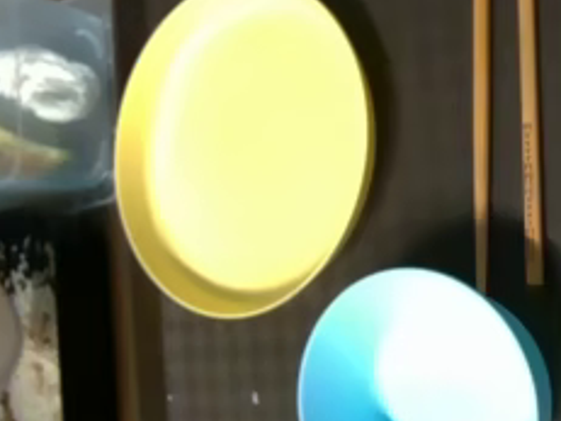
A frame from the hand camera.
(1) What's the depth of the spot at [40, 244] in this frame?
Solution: Close to 57.9 centimeters.
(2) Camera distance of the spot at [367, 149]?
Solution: About 38.7 centimeters from the camera.
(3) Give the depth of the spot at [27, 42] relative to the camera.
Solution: The spot at [27, 42] sits about 50.3 centimeters away.
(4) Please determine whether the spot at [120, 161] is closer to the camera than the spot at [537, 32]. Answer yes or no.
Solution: no
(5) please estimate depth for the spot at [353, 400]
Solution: I'd estimate 37.5 centimeters.
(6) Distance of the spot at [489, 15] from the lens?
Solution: 36.3 centimeters, roughly.
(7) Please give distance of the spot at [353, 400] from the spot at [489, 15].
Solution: The distance is about 19.3 centimeters.
